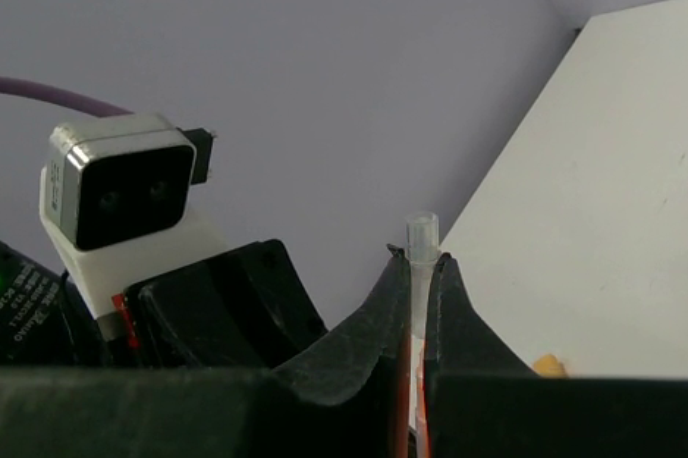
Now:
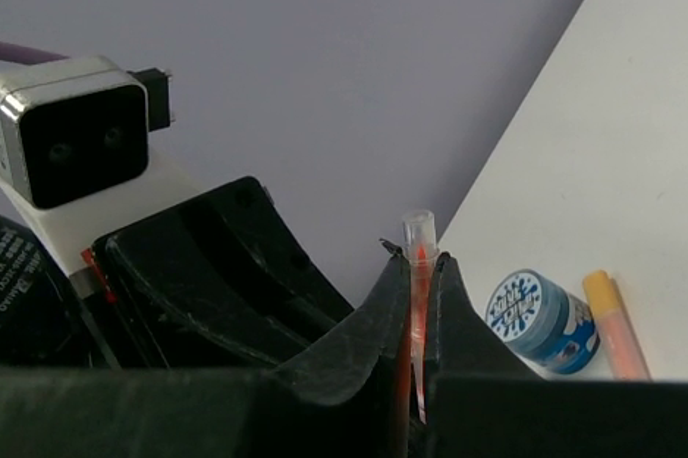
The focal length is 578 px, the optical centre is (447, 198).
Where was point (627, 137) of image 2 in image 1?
[572, 233]
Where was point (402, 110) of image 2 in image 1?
[363, 193]
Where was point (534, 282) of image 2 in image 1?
hidden
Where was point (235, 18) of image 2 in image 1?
[215, 98]
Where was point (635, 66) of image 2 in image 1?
[579, 170]
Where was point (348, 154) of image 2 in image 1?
[309, 232]
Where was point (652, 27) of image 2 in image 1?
[593, 137]
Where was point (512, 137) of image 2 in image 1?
[464, 224]
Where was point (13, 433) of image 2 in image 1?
on the gripper
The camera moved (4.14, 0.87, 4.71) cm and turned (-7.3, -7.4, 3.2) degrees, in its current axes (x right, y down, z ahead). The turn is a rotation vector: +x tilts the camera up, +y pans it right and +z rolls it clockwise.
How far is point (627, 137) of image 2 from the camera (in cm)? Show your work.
In image 1: (572, 233)
Lens distortion: small
Without the rotation = (572, 233) rotated by (7.3, 7.4, -3.2) degrees = (653, 150)
Parallax in x = 653 − 627 = 26 px
Pixels from centre = 653 − 447 = 206 px
Depth = (focal length × move right − pixels from centre × move ahead) / parallax = (578 × 4.14 − 206 × 4.71) / 26 = (2392.92 − 970.26) / 26 = 1422.66 / 26 = 54.7 cm
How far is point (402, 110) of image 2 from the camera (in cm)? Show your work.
In image 1: (363, 193)
Lens distortion: small
Without the rotation = (363, 193) rotated by (7.3, 7.4, -3.2) degrees = (436, 122)
Parallax in x = 436 − 402 = 34 px
Pixels from centre = 436 − 447 = -11 px
Depth = (focal length × move right − pixels from centre × move ahead) / parallax = (578 × 4.14 − (-11) × 4.71) / 34 = (2392.92 − (-51.81)) / 34 = 2444.73 / 34 = 71.9 cm
